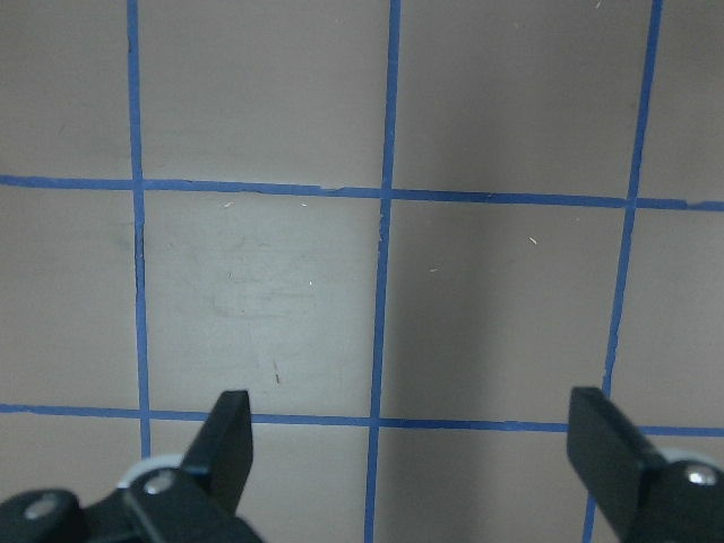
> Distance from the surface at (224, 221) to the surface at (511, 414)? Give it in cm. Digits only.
35.4
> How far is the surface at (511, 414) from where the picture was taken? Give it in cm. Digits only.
55.4
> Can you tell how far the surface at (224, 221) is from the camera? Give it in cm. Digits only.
51.5
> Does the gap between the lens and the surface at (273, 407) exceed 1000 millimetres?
No.
